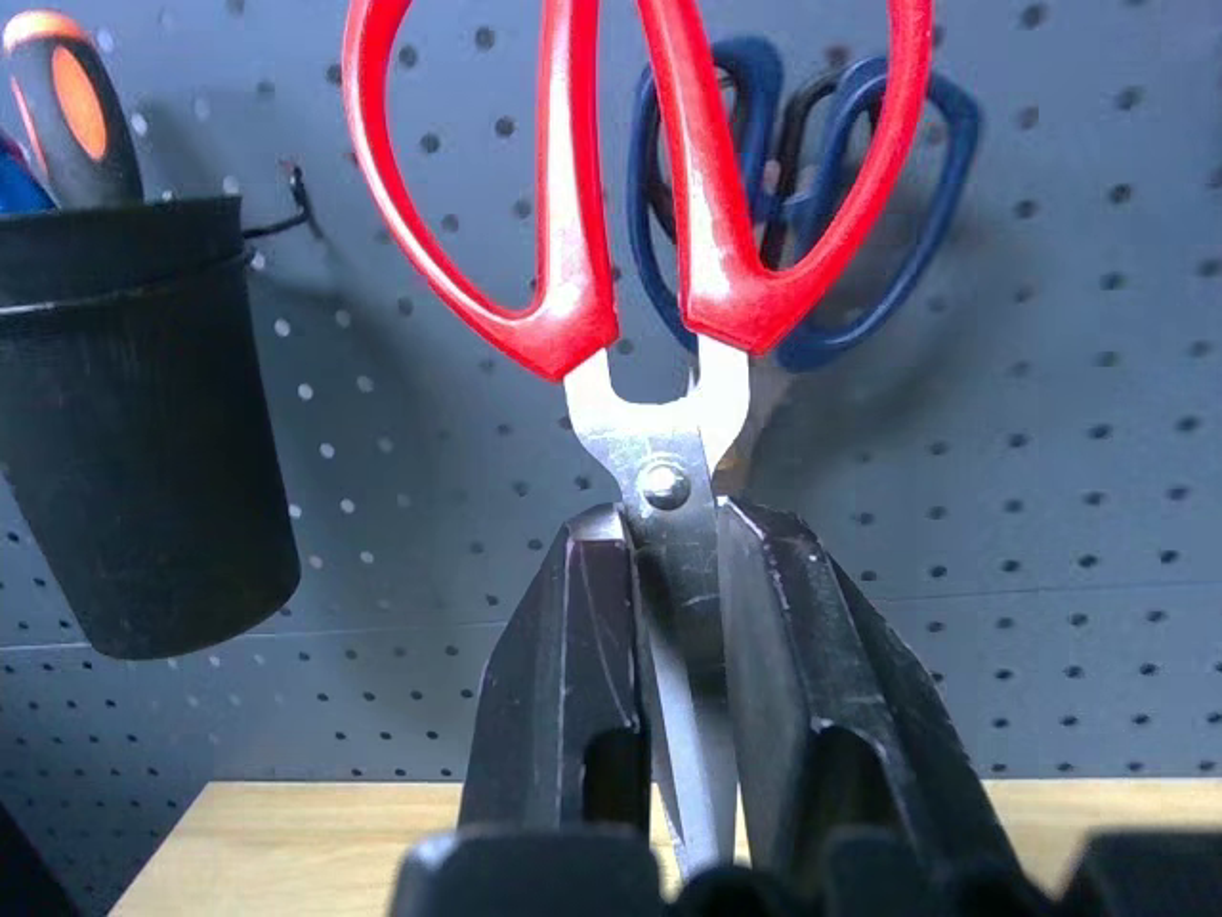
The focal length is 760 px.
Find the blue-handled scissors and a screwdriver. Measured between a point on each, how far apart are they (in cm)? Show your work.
Blue-handled scissors: pixel (749, 62), depth ≈ 18.9 cm
Screwdriver: pixel (65, 94), depth ≈ 20.4 cm
Difference in the image plane ≈ 18.5 cm
Depth difference = 20.4 - 18.9 = 1.5 cm
Total distance = √(difference in the image plane² + depth difference²) = √(18.5² + 1.5²) = 18.6 cm
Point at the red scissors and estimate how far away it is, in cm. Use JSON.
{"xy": [663, 449], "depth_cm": 10.1}
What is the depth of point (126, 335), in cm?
18.2
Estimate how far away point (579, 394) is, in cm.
10.1
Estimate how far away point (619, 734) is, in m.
0.063
